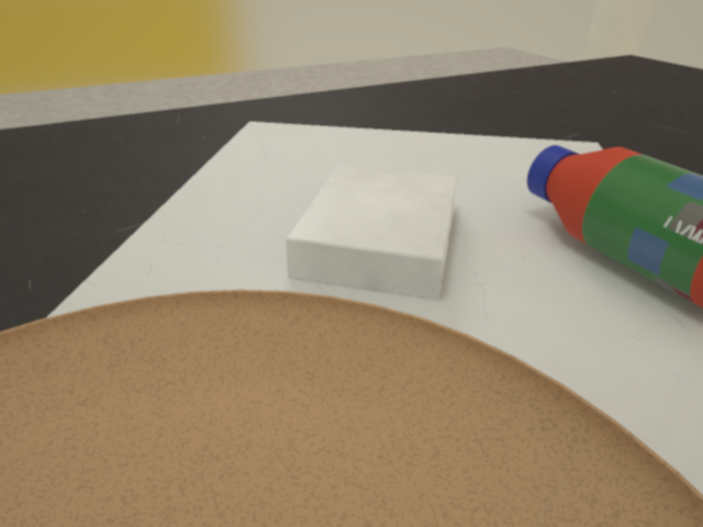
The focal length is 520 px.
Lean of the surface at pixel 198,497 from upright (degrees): 90 deg
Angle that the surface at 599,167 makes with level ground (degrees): 38 deg
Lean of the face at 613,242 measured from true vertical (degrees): 17 deg
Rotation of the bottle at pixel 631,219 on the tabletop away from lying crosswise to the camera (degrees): 61 deg
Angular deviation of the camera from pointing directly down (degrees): 58 deg
